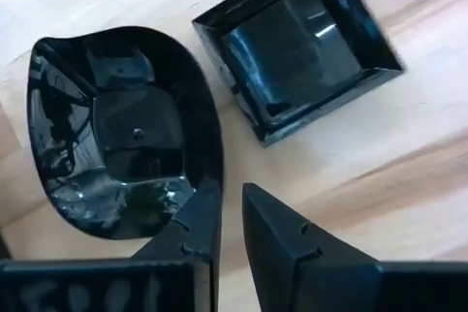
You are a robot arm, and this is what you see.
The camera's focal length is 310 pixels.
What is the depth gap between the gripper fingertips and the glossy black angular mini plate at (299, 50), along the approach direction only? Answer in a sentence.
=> I'd say 4.5 centimetres.
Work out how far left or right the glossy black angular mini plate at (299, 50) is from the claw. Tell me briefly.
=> Around 3.1 centimetres to the right.
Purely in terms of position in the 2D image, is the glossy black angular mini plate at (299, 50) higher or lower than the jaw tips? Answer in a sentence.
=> The glossy black angular mini plate at (299, 50) is higher in the 2D image.
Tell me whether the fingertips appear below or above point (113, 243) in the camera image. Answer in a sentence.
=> The fingertips appear above point (113, 243) in the camera image.
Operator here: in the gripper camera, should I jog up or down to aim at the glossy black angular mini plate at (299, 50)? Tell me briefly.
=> Up, in the image.
